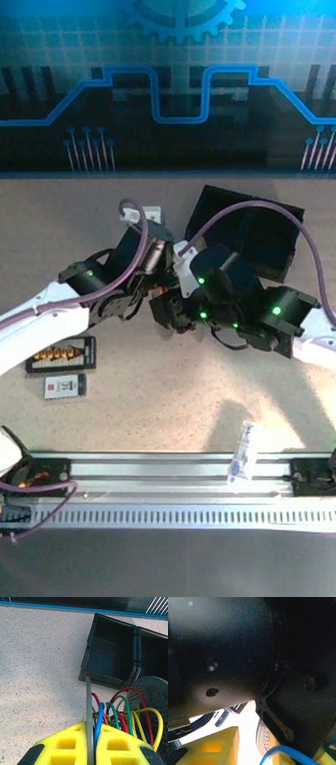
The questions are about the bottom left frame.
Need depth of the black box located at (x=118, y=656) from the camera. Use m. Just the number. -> 0.401
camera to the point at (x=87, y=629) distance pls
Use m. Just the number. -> 0.433
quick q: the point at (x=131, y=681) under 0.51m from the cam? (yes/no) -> yes
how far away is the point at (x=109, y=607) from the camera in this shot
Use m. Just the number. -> 0.503
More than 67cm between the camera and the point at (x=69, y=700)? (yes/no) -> no
